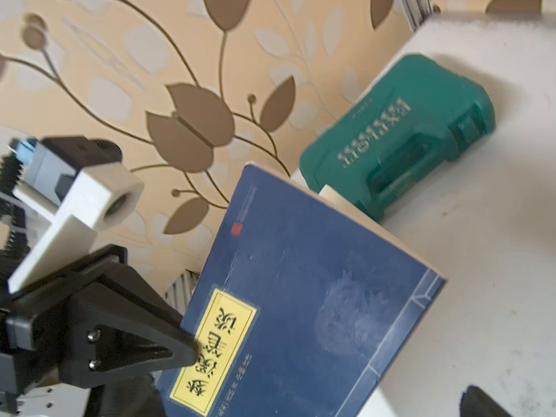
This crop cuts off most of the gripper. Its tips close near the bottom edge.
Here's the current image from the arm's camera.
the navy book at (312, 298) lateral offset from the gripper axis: 0.3 cm to the right
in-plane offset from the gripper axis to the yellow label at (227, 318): 5.2 cm to the left, 3.9 cm down
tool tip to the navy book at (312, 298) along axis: 8.0 cm
